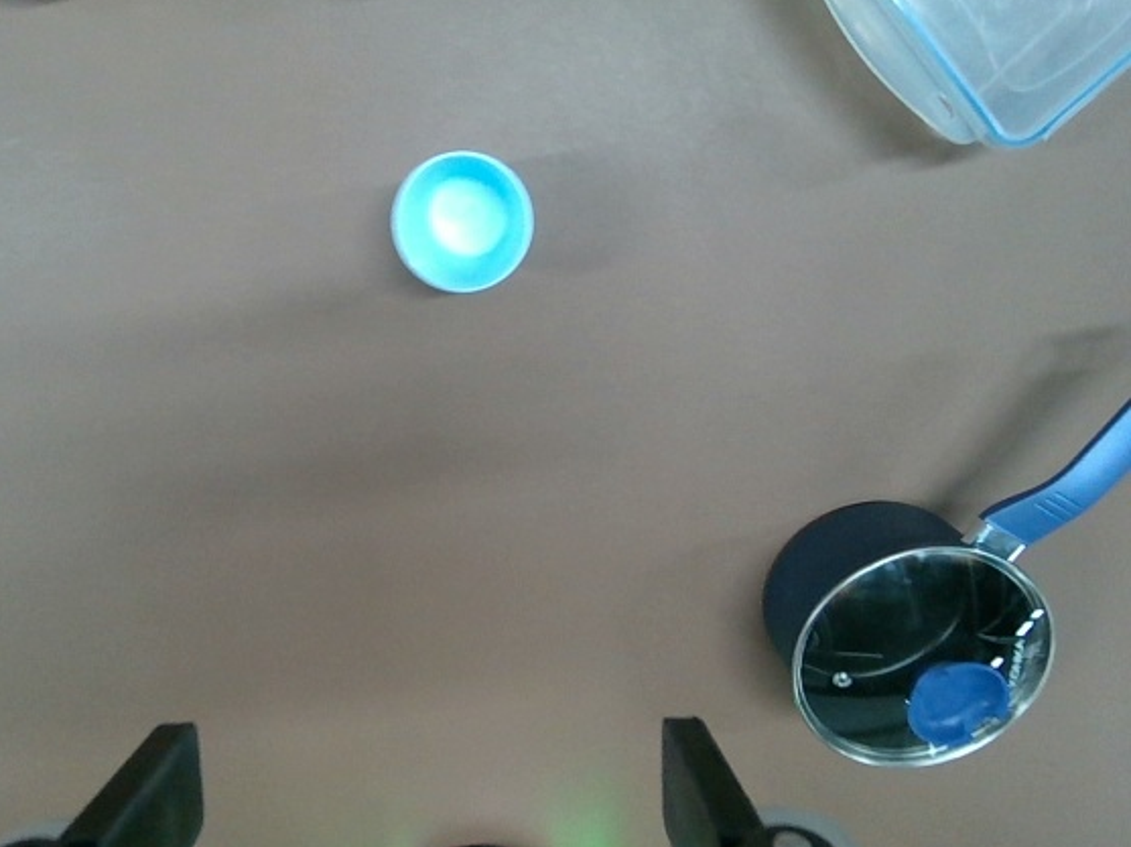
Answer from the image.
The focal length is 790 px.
Prompt: Would you say the blue cup located at (461, 212) is wider than 49 millimeters? Write 1 for yes and 0 for no.
Response: 1

Prompt: How far is the blue cup located at (461, 212) from me, looking through this camera? Measure in mm. Tell me briefly.
Response: Measured from the camera, the blue cup located at (461, 212) is 493 millimeters away.

